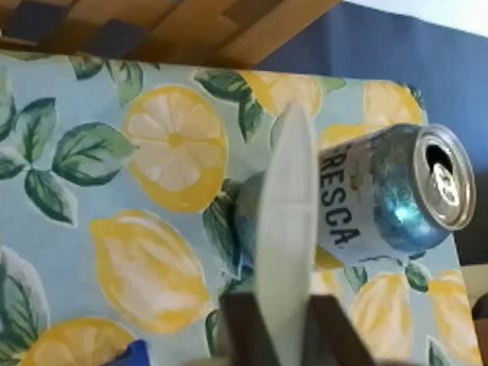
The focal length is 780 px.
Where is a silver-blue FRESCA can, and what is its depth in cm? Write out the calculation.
Location: (397, 176)
Edge pixels: (380, 130), (400, 257)
Size in the image = √((400 − 380)² + (257 − 130)²) = 129 px
Physical size ≈ 6.4 cm
Distance = focal length × physical size / size in the image = 780 × 6.4 / 129 = 38.7 cm
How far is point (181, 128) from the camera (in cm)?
44.5
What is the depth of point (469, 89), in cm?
228.9
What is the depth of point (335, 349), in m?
0.14
